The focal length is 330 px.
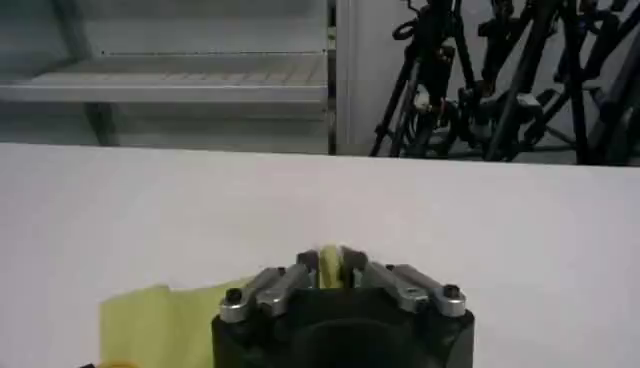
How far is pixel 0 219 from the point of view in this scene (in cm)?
28.2

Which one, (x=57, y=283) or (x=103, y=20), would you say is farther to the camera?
(x=103, y=20)

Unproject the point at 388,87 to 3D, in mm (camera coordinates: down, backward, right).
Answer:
(-373, -1203, 235)

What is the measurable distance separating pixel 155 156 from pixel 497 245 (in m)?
0.354

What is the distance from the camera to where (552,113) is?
3.518ft

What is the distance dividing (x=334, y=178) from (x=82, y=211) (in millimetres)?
228

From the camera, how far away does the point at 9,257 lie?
242mm

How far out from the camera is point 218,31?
3.565 ft

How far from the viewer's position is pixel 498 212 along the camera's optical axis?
0.272m

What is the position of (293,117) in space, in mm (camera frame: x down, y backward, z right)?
(-258, -1176, -108)

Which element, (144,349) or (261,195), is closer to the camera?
(144,349)

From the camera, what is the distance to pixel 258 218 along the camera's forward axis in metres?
0.274

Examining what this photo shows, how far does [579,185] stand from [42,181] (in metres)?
0.524

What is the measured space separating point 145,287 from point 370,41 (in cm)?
113.2

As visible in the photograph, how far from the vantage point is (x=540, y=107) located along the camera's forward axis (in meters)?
0.931

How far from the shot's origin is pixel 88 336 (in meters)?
0.187

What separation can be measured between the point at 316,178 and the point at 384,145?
3.186 feet

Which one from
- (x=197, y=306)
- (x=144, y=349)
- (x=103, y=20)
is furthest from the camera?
(x=103, y=20)

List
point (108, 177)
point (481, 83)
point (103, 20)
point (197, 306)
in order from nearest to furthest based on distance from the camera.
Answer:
1. point (197, 306)
2. point (108, 177)
3. point (481, 83)
4. point (103, 20)

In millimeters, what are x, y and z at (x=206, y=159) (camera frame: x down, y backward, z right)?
(-34, -363, -129)

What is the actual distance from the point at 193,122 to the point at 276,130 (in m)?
0.317

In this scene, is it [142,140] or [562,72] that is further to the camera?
[142,140]

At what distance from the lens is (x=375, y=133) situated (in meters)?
1.288
